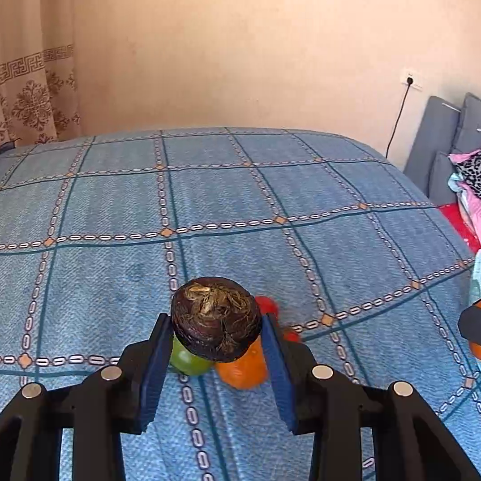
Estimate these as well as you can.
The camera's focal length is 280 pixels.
Does the blue checked cloth @ (51, 262) need to move down or up in the image so that it reaches the orange @ (247, 371)? -> down
The blue checked cloth @ (51, 262) is where the dark brown wrinkled fruit @ (215, 315) has to end up. Which way does it move, left or right? -> left
Given a 6 cm finger opening, is the dark brown wrinkled fruit @ (215, 315) narrow enough? -> yes
left or right: which way does the blue checked cloth @ (51, 262) go to reach the orange @ (247, 371)? -> right
